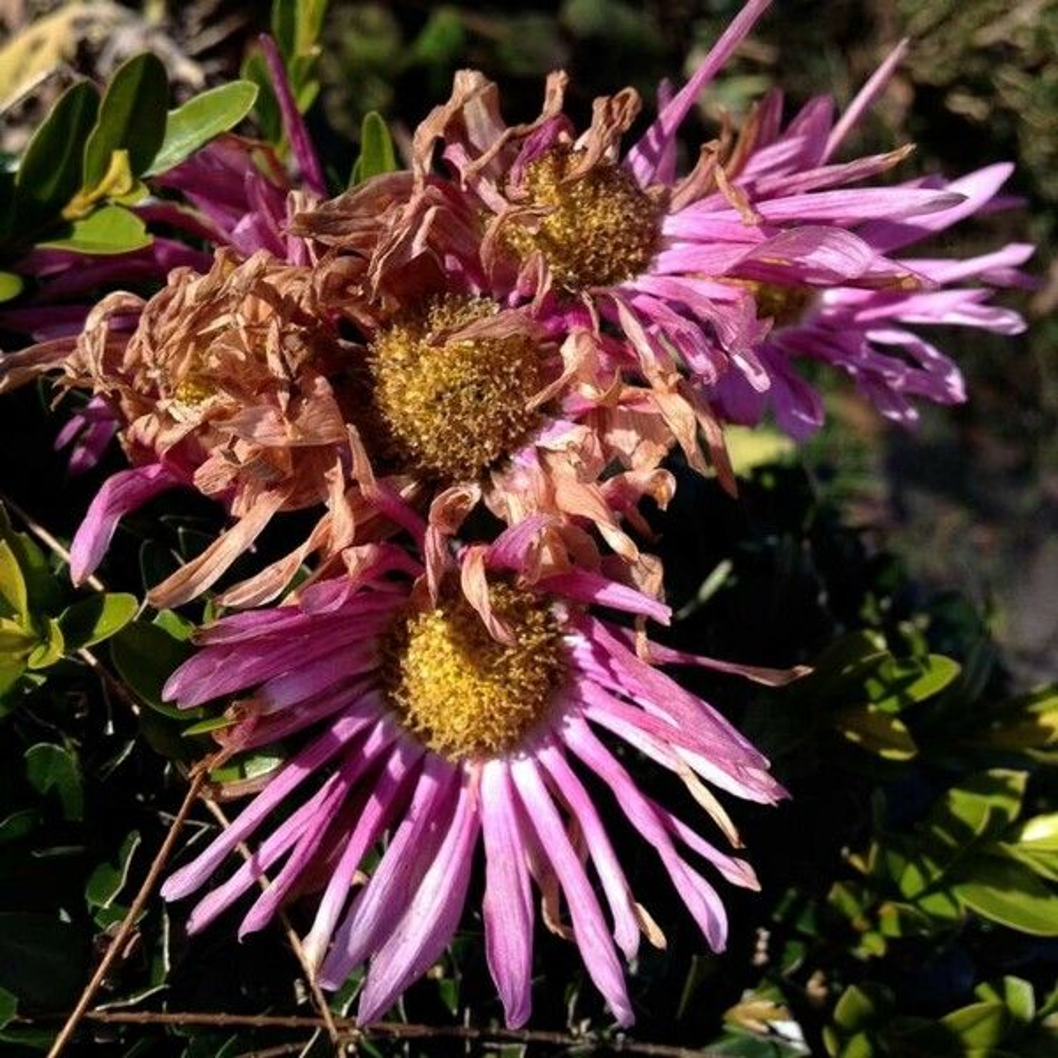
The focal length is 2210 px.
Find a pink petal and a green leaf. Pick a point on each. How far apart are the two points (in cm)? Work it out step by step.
Pink petal: pixel (573, 891), depth ≈ 20.9 cm
Green leaf: pixel (57, 152), depth ≈ 24.0 cm
Gap in the image plane ≈ 9.3 cm
Depth gap = 24.0 - 20.9 = 3.1 cm
Total distance = sqrt(gap in the image plane^2 + depth gap^2) = sqrt(9.3^2 + 3.1^2) = 9.8 cm
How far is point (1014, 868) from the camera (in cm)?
24.2
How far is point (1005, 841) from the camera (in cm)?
24.7
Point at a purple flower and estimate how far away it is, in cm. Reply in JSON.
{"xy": [464, 769], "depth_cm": 22.3}
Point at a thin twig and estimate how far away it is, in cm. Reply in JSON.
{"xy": [388, 1032], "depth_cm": 21.4}
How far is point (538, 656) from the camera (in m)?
0.219
